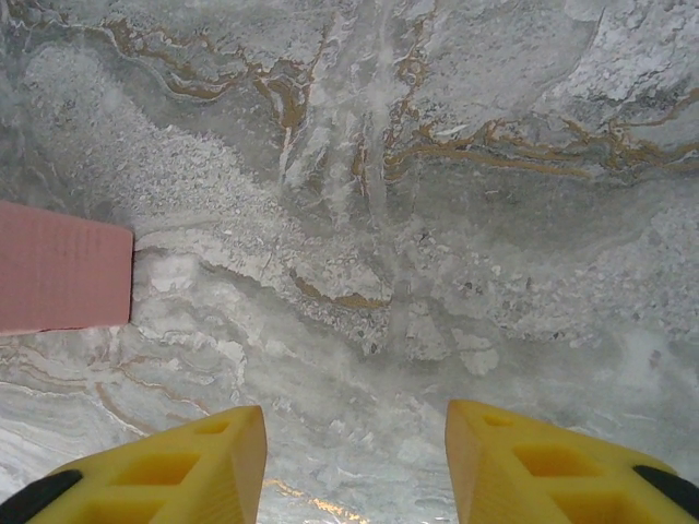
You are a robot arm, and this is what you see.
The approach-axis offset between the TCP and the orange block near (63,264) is 7.0 cm.
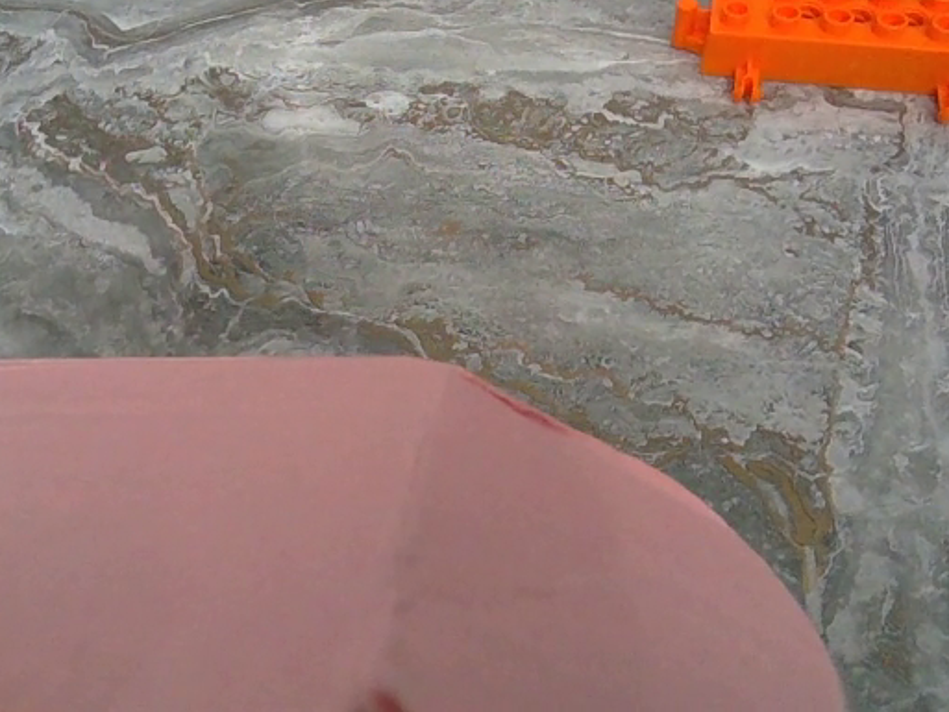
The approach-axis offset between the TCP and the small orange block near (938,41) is 17.0 cm.
